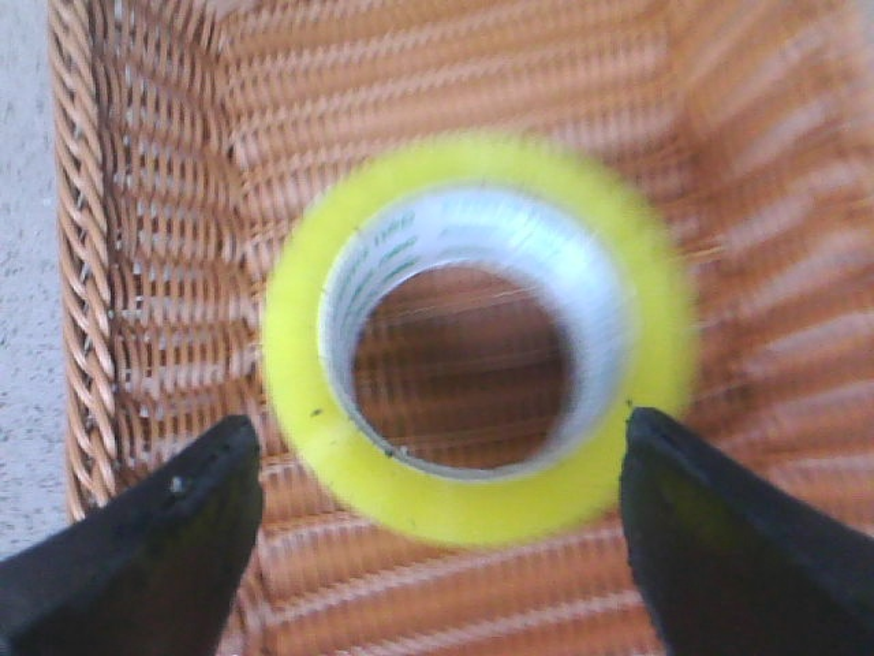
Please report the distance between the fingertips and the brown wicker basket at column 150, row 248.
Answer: roughly 15.1 cm
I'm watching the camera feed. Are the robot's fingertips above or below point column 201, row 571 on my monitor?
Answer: above
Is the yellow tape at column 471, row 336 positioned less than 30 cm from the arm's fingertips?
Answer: yes
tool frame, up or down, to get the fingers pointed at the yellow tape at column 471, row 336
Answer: down
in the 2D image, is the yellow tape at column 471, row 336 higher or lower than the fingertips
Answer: higher
